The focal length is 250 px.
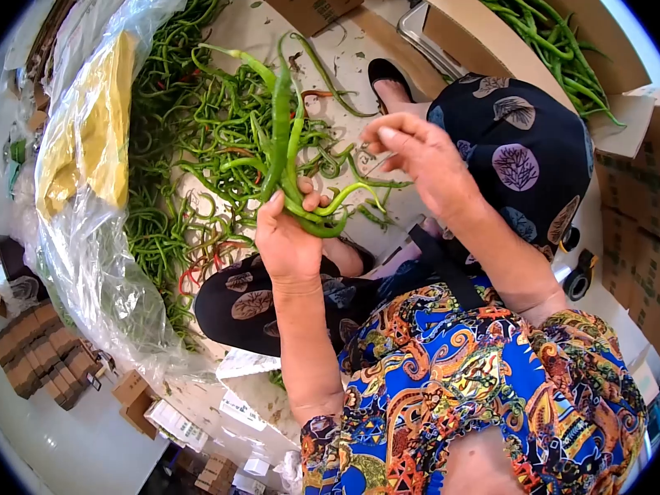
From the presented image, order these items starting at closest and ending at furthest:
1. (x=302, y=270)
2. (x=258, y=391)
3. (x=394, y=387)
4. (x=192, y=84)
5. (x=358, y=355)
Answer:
(x=394, y=387)
(x=302, y=270)
(x=358, y=355)
(x=192, y=84)
(x=258, y=391)

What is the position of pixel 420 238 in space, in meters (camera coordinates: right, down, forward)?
(0.179, -0.018, 0.477)

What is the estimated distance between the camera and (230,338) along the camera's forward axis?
0.330m

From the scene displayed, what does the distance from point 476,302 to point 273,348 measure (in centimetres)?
29.6

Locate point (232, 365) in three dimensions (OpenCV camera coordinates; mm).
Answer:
(-305, 369, 693)

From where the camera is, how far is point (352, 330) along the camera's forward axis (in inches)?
16.53

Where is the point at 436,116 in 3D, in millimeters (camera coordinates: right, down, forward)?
(165, -202, 327)

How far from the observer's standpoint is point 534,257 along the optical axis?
225 mm

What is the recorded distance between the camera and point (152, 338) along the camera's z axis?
2.796 ft

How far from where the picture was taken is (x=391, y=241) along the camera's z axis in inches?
25.79

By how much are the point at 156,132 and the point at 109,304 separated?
67.5 cm

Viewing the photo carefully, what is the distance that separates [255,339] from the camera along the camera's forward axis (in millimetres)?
339

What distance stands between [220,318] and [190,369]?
1.002 m

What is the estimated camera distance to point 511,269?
0.790 feet

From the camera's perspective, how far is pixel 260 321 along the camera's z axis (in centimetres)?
33.8

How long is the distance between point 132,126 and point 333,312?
2.530 ft

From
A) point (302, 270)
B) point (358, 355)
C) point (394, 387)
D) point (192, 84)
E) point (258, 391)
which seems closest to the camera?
point (394, 387)

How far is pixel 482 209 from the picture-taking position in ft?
0.701

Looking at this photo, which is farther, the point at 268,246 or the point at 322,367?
the point at 322,367

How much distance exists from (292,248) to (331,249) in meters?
0.316

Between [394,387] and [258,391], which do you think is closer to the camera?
[394,387]

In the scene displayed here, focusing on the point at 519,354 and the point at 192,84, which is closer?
the point at 519,354

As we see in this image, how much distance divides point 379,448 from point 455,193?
0.261m
